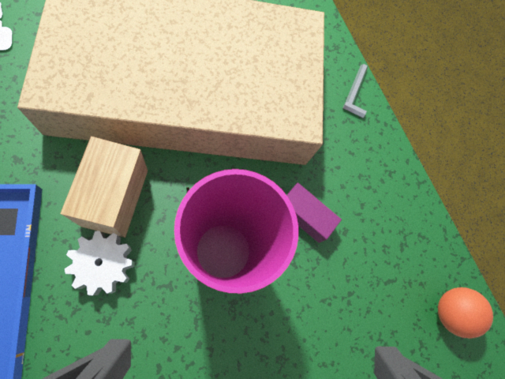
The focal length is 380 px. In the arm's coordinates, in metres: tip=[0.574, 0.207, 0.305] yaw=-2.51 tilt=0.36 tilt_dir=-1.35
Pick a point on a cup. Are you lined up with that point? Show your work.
Cup: at (236, 230)
Going straight down, the gripper lands at: (212, 317)
Offset right in the picture ≈ 0.015 m
Offset up in the picture ≈ 0.070 m
Picture right, in the arm's axes = (cos(yaw), sin(yaw)) = (cos(-2.51), sin(-2.51)) = (-0.807, -0.590)
Picture up, in the arm's axes = (-sin(yaw), cos(yaw)) = (0.590, -0.807)
Move = offset right × picture right + offset up × picture up = 0.015 × (-0.807, -0.590) + 0.070 × (0.590, -0.807) = (0.029, -0.065) m
New position = tip + move = (0.574, 0.207) + (0.029, -0.065) = (0.603, 0.142) m
Distance to move = √(0.029² + (-0.065)²) = 0.071 m
Lined up (within 0.02 m)? 0.071 ≥ 0.02, so no
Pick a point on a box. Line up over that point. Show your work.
Box: at (181, 76)
Going straight down, the gripper lands at: (212, 317)
Offset right in the picture ≈ -0.038 m
Offset up in the picture ≈ 0.183 m
Picture right, in the arm's axes = (cos(yaw), sin(yaw)) = (cos(-2.51), sin(-2.51)) = (-0.807, -0.590)
Picture up, in the arm's axes = (-sin(yaw), cos(yaw)) = (0.590, -0.807)
Move = offset right × picture right + offset up × picture up = -0.038 × (-0.807, -0.590) + 0.183 × (0.590, -0.807) = (0.139, -0.125) m
New position = tip + move = (0.574, 0.207) + (0.139, -0.125) = (0.713, 0.082) m
Distance to move = √(0.139² + (-0.125)²) = 0.187 m
Lined up to begin with (within 0.02 m)? 0.187 ≥ 0.02, so no
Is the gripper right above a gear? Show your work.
Gear: at (92, 260)
Going straight down, the gripper lands at: (212, 317)
Offset right in the picture ≈ -0.093 m
Offset up in the picture ≈ 0.038 m
Picture right, in the arm's axes = (cos(yaw), sin(yaw)) = (cos(-2.51), sin(-2.51)) = (-0.807, -0.590)
Picture up, in the arm's axes = (-sin(yaw), cos(yaw)) = (0.590, -0.807)
Move = offset right × picture right + offset up × picture up = -0.093 × (-0.807, -0.590) + 0.038 × (0.590, -0.807) = (0.097, 0.024) m
New position = tip + move = (0.574, 0.207) + (0.097, 0.024) = (0.671, 0.231) m
Distance to move = √(0.097² + 0.024²) = 0.100 m
Lined up (within 0.02 m)? 0.100 ≥ 0.02, so no
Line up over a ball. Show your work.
Ball: at (465, 313)
Going straight down, the gripper lands at: (212, 317)
Offset right in the picture ≈ 0.195 m
Offset up in the picture ≈ 0.009 m
Picture right, in the arm's axes = (cos(yaw), sin(yaw)) = (cos(-2.51), sin(-2.51)) = (-0.807, -0.590)
Picture up, in the arm's axes = (-sin(yaw), cos(yaw)) = (0.590, -0.807)
Move = offset right × picture right + offset up × picture up = 0.195 × (-0.807, -0.590) + 0.009 × (0.590, -0.807) = (-0.152, -0.122) m
New position = tip + move = (0.574, 0.207) + (-0.152, -0.122) = (0.422, 0.085) m
Distance to move = √((-0.152)² + (-0.122)²) = 0.195 m
Lined up to begin with (within 0.02 m)? 0.195 ≥ 0.02, so no
